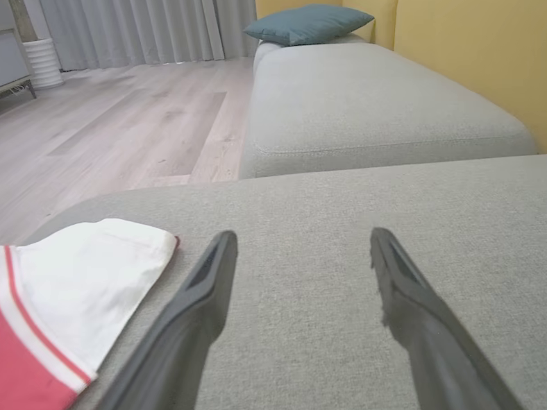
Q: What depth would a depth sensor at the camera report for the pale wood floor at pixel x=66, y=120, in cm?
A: Roughly 212.6 cm.
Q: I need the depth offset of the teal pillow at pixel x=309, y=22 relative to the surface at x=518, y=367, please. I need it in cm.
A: Around 137.8 cm deeper.
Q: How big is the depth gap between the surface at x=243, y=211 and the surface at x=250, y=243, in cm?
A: About 5.4 cm further away.
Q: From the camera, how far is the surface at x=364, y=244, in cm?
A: Estimated at 28.9 cm.
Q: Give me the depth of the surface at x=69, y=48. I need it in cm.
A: Roughly 357.0 cm from the viewpoint.
